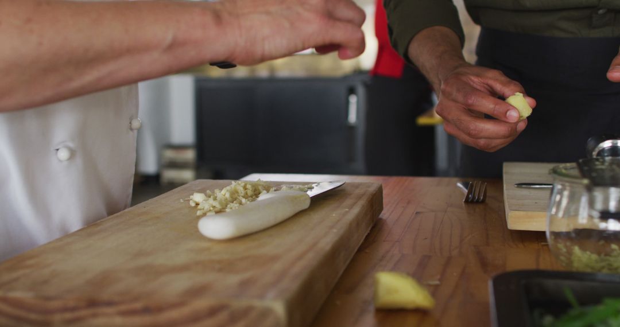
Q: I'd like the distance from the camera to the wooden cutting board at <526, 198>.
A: about 1262 millimetres
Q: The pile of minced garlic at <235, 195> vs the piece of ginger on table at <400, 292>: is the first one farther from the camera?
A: yep
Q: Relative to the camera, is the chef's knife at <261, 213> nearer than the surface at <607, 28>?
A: yep
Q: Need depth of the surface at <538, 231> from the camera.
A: about 1229 millimetres
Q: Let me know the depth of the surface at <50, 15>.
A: about 948 millimetres
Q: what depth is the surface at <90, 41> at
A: about 958 millimetres
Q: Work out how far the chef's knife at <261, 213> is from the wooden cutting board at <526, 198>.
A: about 377 millimetres
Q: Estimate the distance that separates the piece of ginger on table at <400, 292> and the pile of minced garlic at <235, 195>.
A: about 334 millimetres
